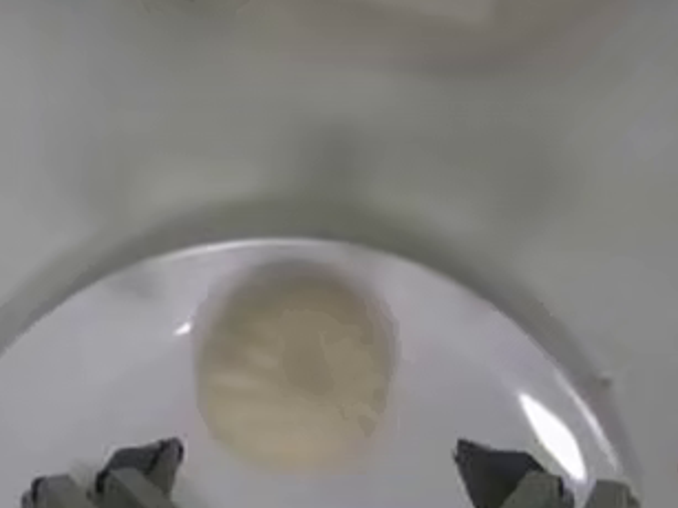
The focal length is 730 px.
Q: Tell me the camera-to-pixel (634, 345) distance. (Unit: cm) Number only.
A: 35.2
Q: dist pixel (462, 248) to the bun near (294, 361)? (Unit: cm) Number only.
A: 10.8
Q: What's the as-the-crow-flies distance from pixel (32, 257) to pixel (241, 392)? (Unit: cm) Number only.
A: 11.6
